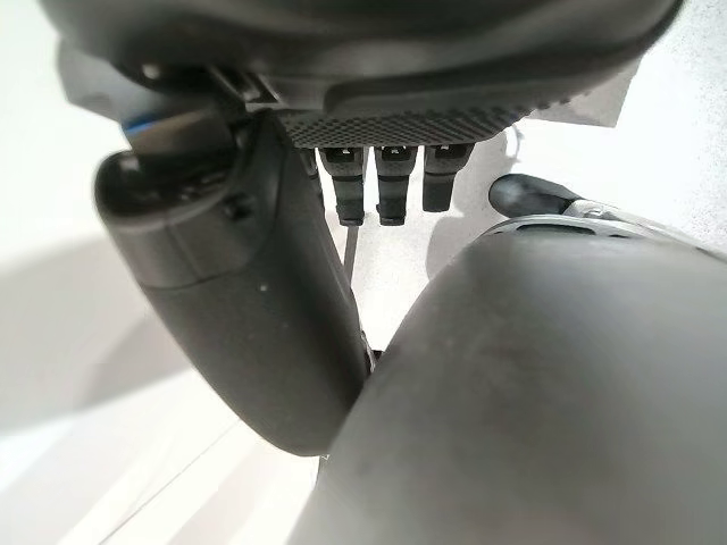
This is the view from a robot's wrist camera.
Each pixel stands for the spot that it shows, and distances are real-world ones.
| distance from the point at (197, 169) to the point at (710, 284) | 4.9 in. |
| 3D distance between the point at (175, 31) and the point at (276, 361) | 2.0 in. |
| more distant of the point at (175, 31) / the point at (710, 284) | The point at (710, 284). |
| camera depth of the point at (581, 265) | 3.7 in. |
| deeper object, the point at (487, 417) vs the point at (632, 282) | The point at (632, 282). |
